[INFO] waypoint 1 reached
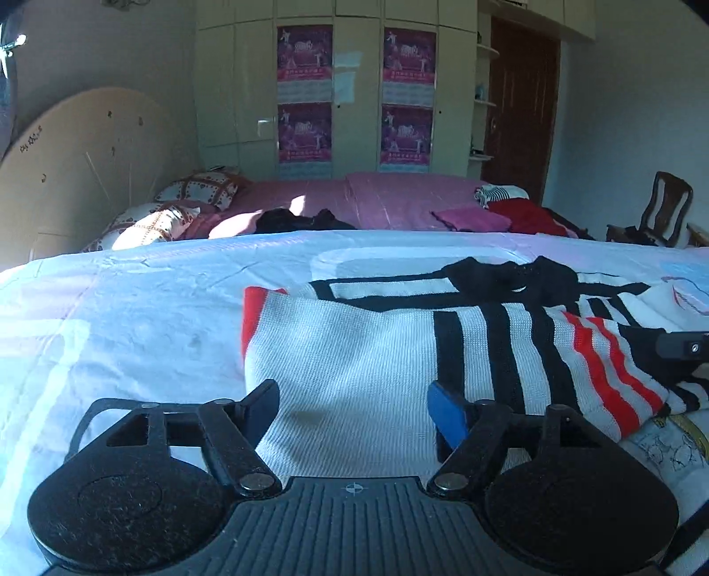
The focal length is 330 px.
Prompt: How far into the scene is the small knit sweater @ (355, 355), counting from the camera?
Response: 0.6 feet

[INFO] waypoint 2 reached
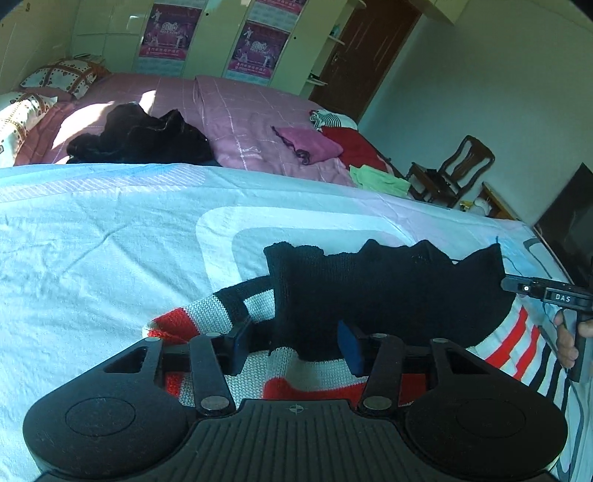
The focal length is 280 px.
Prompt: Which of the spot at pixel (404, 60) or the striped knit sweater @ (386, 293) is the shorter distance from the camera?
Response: The striped knit sweater @ (386, 293)

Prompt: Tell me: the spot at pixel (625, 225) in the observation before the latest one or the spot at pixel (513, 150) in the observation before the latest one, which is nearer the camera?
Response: The spot at pixel (625, 225) in the observation before the latest one

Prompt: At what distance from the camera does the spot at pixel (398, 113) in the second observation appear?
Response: 9.3 feet

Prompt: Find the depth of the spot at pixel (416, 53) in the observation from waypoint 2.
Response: 7.9 feet

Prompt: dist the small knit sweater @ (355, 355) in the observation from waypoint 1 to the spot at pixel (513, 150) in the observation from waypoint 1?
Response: 11.1 feet

